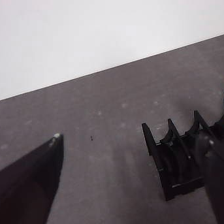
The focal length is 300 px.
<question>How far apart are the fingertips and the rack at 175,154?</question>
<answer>17.4 in</answer>
